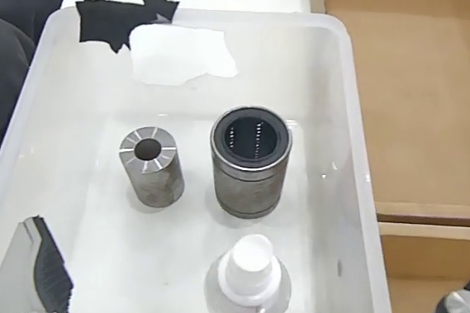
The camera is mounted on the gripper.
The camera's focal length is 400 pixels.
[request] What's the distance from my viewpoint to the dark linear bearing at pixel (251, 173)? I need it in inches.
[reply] 9.4 inches.
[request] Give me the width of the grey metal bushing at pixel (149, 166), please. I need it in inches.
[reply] 1.4 inches.
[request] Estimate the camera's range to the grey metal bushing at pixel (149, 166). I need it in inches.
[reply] 10.2 inches.
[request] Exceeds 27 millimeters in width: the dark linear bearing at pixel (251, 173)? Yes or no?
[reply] Yes.
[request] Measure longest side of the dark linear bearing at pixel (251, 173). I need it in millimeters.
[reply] 79 millimeters.
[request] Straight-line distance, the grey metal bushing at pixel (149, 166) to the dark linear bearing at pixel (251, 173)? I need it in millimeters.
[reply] 70 millimeters.
